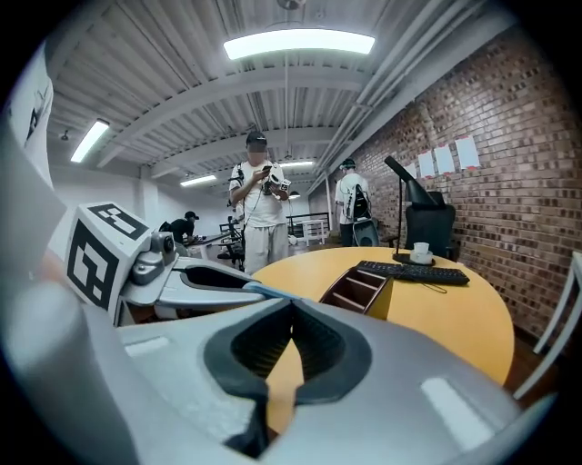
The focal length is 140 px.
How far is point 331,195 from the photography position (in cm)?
448.0

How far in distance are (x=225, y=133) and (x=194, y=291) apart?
3504 millimetres

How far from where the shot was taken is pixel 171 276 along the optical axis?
104 mm

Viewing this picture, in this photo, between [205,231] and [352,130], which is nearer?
[352,130]

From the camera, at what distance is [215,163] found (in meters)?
3.853

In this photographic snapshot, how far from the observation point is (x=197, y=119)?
1789 mm

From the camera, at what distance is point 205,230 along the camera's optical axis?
473.6 centimetres

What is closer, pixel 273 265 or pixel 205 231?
pixel 273 265

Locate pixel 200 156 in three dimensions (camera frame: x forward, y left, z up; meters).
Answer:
(2.632, 2.149, 1.736)

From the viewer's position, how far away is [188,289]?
9.8 centimetres

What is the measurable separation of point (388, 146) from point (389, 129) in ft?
0.908

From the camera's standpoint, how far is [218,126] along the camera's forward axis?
2.132 metres

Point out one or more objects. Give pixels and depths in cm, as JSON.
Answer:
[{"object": "box", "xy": [362, 289], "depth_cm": 26.5}]

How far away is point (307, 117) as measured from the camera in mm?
2311

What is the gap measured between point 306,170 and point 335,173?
43.54 inches

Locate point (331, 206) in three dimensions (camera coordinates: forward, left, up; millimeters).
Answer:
(4528, -1326, 820)

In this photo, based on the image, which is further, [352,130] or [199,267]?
[352,130]

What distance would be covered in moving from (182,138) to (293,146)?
2.778m
